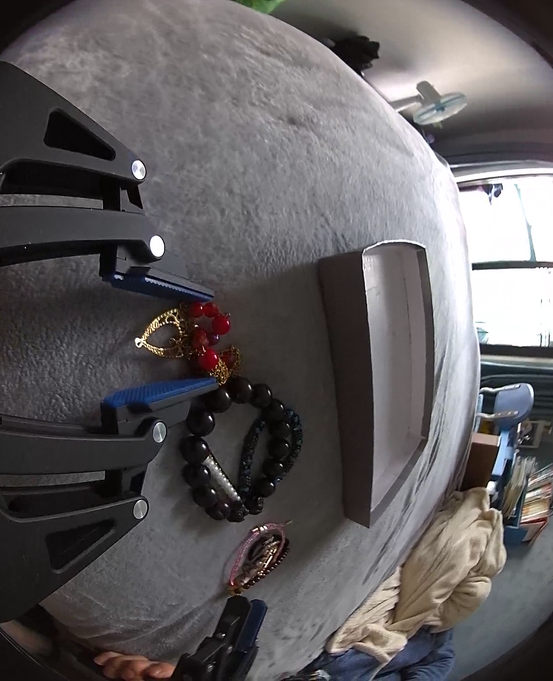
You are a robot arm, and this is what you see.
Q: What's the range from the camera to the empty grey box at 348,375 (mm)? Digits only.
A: 191
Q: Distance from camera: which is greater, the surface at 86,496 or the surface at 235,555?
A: surface at 235,555
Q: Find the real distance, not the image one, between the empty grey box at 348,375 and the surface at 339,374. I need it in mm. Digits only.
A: 9
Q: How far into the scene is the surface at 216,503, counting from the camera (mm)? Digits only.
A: 123
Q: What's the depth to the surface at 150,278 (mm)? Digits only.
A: 75
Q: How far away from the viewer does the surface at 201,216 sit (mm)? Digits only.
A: 121
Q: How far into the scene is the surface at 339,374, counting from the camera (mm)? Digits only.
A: 198
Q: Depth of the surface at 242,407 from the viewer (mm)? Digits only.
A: 149
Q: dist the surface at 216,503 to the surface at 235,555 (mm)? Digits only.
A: 71
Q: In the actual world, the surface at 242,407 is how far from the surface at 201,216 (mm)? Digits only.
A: 108
